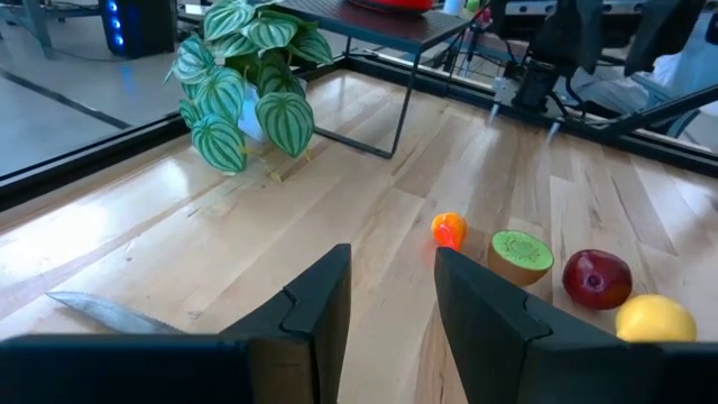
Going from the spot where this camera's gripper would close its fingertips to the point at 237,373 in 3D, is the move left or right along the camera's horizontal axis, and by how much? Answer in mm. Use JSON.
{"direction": "left", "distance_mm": 22}

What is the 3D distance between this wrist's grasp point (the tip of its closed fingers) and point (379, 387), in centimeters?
13.6

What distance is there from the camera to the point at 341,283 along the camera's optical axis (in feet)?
0.275

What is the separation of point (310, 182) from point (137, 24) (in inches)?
137.58

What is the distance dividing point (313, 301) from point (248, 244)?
0.770ft

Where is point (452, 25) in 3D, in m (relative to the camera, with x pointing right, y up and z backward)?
(0.128, 0.254, -0.509)

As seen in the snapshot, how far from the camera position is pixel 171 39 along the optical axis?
3.271m

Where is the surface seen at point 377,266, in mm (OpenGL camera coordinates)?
(13, -50, -296)

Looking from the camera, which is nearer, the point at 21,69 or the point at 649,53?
the point at 649,53

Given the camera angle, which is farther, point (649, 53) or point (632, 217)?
point (632, 217)

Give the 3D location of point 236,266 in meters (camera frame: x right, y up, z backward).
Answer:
(-0.093, -0.045, -0.270)

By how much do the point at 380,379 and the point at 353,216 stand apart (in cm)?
16.0

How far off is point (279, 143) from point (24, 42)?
3839mm

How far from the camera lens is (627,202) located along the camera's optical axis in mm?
475

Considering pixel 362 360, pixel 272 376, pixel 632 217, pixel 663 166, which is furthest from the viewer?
pixel 663 166

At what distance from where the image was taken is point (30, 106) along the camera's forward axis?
2092 mm

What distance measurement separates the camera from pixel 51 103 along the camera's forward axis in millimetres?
2159

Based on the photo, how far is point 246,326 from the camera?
6.3 centimetres

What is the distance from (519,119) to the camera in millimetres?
669

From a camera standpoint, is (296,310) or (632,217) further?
(632,217)

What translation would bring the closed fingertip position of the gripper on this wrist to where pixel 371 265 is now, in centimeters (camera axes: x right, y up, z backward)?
(-0.2, -3.0, -18.6)

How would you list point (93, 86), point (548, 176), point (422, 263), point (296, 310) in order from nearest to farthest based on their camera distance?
point (296, 310)
point (422, 263)
point (548, 176)
point (93, 86)

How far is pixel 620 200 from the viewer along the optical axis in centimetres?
47.4

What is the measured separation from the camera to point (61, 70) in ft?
8.445

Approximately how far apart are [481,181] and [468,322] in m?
0.393

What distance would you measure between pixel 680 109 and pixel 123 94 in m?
2.882

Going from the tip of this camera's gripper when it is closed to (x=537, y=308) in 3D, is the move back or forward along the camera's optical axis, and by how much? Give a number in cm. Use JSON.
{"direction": "back", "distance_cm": 4.2}
